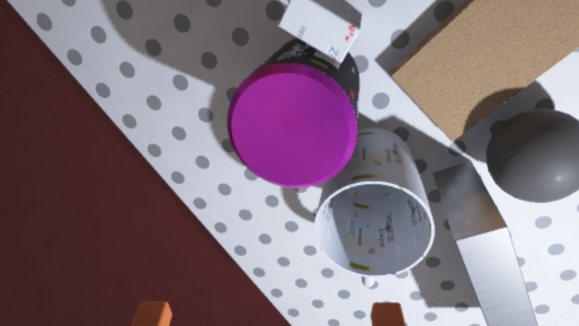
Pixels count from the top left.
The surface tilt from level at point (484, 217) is 90 degrees.
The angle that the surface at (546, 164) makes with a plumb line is 69 degrees.
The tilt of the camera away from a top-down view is 28 degrees.
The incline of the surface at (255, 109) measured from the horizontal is 0 degrees.
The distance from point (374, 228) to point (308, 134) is 5.2 inches.
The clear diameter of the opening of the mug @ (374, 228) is 2.9 inches.
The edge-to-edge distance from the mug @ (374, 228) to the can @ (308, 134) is 0.5 inches.
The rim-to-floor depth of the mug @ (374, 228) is 3.8 inches.
